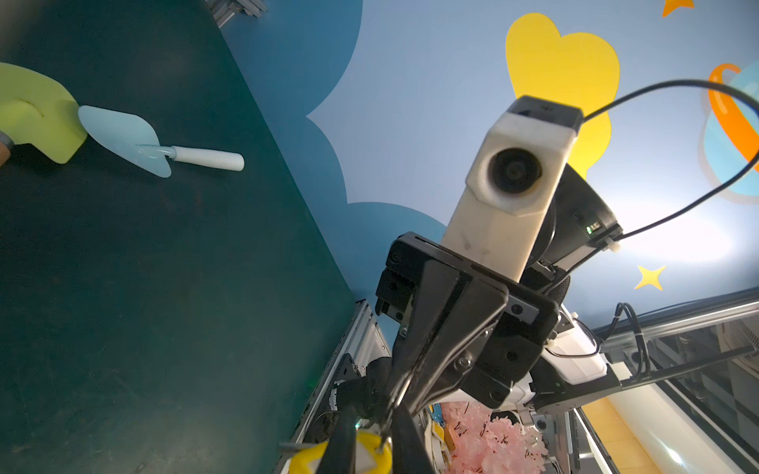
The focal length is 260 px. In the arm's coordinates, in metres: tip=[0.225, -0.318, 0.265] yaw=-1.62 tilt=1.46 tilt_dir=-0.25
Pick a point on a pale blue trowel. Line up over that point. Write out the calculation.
Pale blue trowel: pixel (119, 130)
Spot straight below the gripper: below the image
Offset right in the image ≈ -0.150 m
Offset up in the image ≈ 0.269 m
Image right, in the arm's axes = (cos(yaw), sin(yaw)) = (cos(-1.62), sin(-1.62)) = (-0.049, -0.999)
Image up, in the arm's axes = (-sin(yaw), cos(yaw)) = (0.999, -0.049)
Move = offset right · image right + offset up · image up = -0.150 · (-0.049, -0.999) + 0.269 · (0.999, -0.049) = (0.276, 0.137) m
Target = tip + move = (0.225, -0.318) + (0.276, 0.137) = (0.501, -0.181) m
Distance to move = √(0.276² + 0.137²) = 0.308 m
Lined up before the move (within 0.02 m)? 0.308 ≥ 0.02, so no
